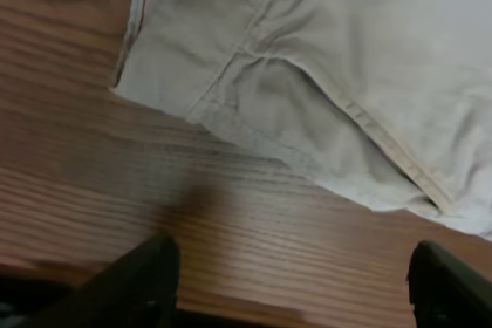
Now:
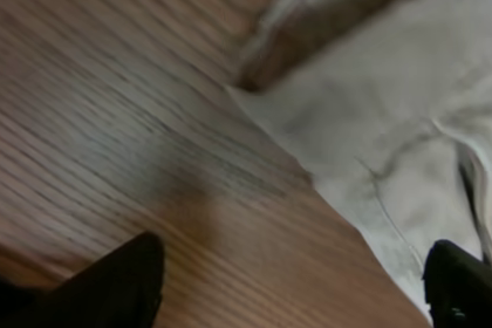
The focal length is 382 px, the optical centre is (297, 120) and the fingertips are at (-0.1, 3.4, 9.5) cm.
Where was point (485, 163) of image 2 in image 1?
[302, 66]
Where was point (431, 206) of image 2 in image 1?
[283, 113]
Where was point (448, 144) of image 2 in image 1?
[273, 63]
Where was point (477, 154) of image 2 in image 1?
[291, 62]
